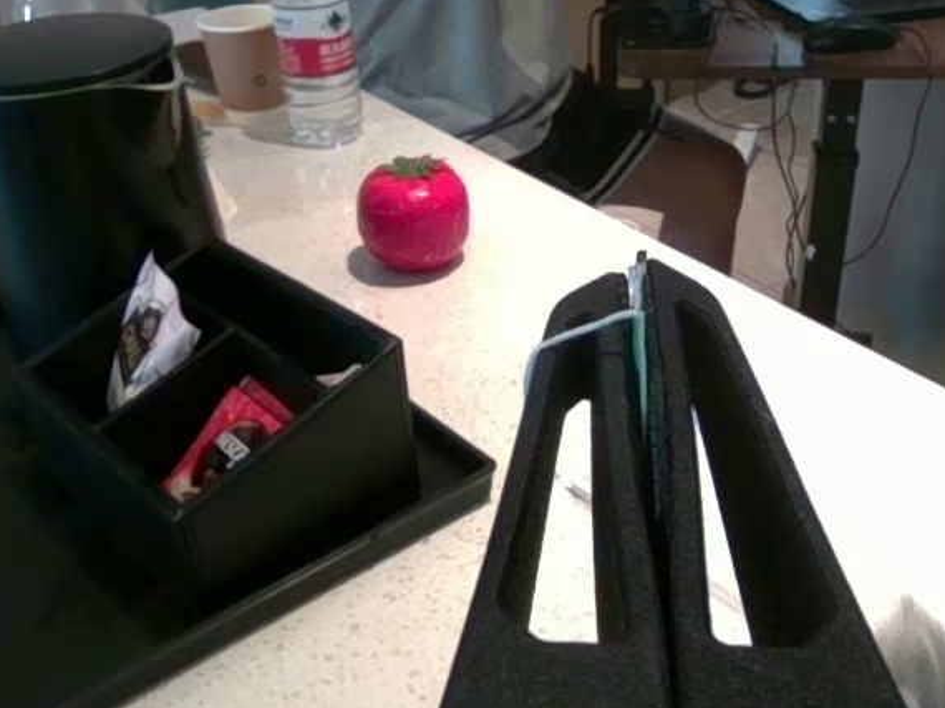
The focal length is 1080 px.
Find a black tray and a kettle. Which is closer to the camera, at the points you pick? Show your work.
Black tray: at (67, 629), depth ≈ 46.2 cm
Kettle: at (52, 128), depth ≈ 52.7 cm
Depths: 46.2 < 52.7
Closer to the camera: black tray
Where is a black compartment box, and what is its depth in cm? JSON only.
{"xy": [332, 471], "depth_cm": 47.8}
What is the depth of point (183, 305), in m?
0.55
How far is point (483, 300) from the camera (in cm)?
69.6
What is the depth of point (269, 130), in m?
0.96
